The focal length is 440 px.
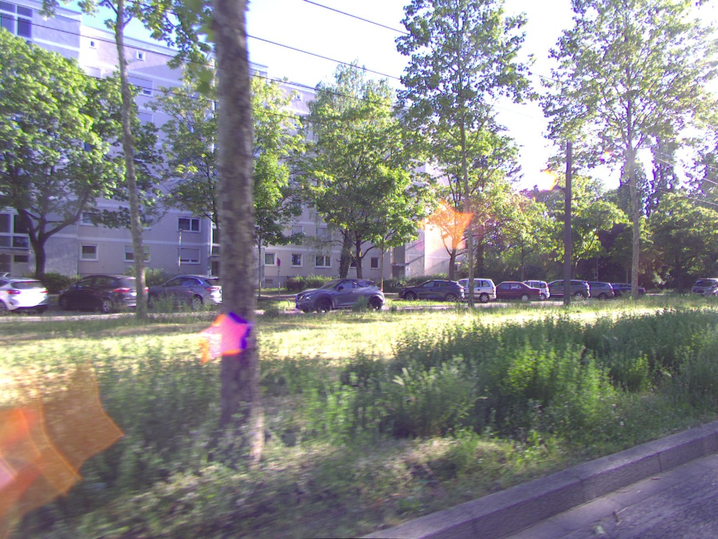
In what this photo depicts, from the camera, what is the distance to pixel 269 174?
2400cm

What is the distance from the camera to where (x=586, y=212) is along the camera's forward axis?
142 ft

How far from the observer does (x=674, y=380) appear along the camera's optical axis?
5.35 meters

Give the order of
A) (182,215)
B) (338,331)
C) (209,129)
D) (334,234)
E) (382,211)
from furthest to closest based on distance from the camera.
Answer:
(334,234) → (182,215) → (382,211) → (338,331) → (209,129)

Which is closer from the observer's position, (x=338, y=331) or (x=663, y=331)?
(x=663, y=331)

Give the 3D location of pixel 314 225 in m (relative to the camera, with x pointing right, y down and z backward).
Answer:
(-4.29, -4.08, -42.84)

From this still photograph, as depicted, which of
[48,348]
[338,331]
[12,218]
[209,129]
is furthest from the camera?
[12,218]

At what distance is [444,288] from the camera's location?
29431mm

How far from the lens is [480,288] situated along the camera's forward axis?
31.3 metres

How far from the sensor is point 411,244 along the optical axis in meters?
51.5

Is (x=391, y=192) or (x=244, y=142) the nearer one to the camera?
(x=244, y=142)

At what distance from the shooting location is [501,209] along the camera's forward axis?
3797 centimetres

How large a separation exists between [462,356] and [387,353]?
2024 millimetres

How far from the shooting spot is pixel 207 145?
2841 millimetres

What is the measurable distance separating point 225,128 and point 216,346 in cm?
568

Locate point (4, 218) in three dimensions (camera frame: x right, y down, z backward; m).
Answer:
(-26.31, -3.66, -32.67)

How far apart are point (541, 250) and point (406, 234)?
129 feet

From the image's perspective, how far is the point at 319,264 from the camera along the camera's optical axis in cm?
4693

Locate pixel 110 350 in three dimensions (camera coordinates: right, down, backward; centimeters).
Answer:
(-402, 125, -710)

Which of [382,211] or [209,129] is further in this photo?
[382,211]

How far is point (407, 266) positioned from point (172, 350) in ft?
147

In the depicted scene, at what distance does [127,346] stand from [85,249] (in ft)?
109

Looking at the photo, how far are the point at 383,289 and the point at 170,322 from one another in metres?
11.3
